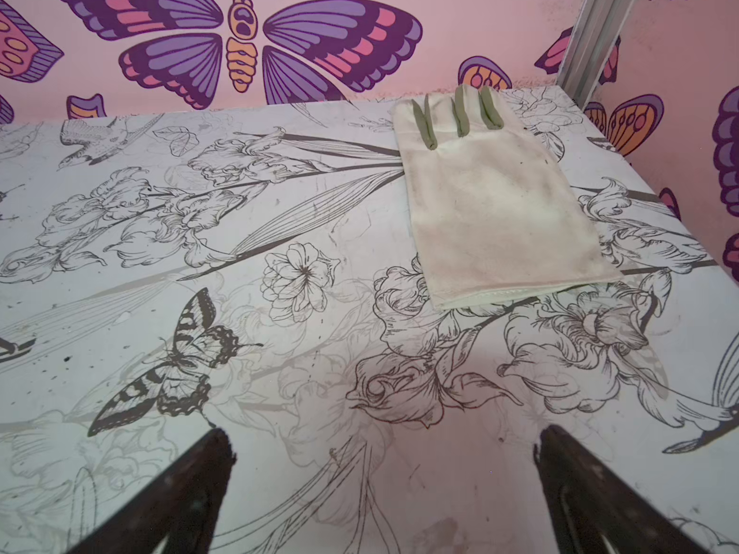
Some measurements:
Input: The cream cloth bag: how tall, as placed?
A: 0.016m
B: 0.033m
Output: A
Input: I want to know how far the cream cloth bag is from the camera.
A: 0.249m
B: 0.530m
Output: A
